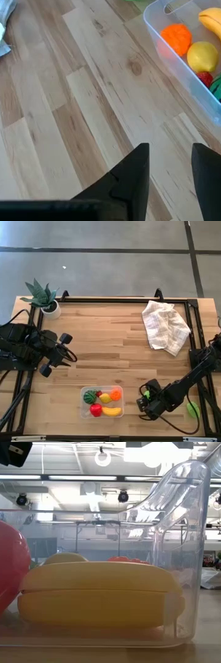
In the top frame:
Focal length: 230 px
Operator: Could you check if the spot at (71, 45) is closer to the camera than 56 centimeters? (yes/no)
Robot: Yes.
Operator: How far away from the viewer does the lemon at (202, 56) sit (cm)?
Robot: Close to 29.6 centimeters.
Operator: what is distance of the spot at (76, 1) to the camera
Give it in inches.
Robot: 19.3 inches.
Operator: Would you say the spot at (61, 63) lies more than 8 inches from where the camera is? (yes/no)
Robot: Yes.
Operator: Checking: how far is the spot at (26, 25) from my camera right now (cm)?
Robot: It's about 50.1 centimeters away.
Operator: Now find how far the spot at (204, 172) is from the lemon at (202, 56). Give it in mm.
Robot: Estimated: 253 millimeters.
